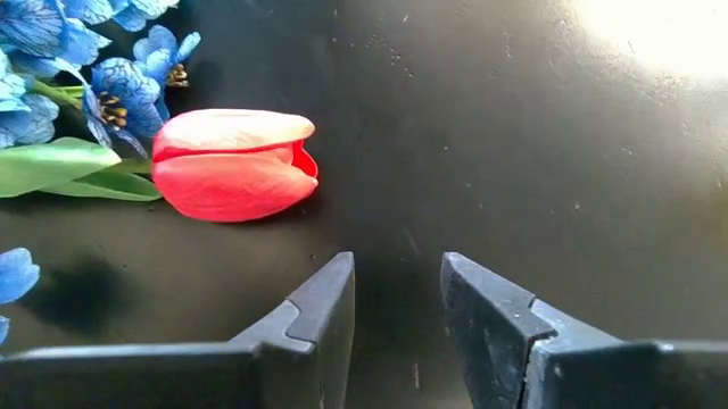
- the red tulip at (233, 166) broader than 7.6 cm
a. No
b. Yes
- a. No
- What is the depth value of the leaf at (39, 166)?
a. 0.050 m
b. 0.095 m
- b. 0.095 m
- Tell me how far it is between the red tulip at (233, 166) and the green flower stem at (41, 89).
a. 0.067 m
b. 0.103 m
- a. 0.067 m
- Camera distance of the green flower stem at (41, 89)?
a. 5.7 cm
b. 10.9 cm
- b. 10.9 cm
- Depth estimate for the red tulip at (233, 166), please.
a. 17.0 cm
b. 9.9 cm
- b. 9.9 cm
